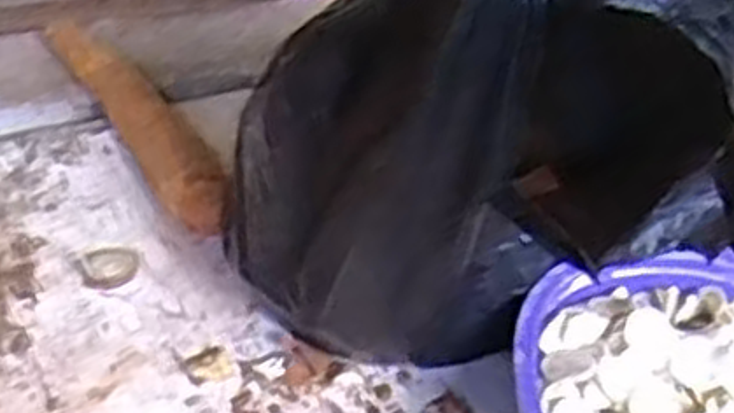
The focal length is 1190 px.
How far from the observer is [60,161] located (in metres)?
0.747

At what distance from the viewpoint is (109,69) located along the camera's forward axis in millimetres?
759

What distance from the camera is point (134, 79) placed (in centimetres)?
76.2

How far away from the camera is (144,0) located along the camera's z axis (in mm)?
1760

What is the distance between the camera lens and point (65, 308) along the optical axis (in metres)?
0.674

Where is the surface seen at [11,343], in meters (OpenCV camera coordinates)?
(-0.197, 0.076, 0.652)

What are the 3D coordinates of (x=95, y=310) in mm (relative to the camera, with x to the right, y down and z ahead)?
(-156, 60, 677)

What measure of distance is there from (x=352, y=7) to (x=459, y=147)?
7.5 centimetres

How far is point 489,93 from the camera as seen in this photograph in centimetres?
46.9

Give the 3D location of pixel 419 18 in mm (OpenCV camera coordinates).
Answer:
(22, -80, 505)

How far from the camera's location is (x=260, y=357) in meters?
0.670

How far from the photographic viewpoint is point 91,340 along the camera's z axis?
661mm

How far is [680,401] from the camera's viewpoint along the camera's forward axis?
0.624 m

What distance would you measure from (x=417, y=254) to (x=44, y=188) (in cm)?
28.5
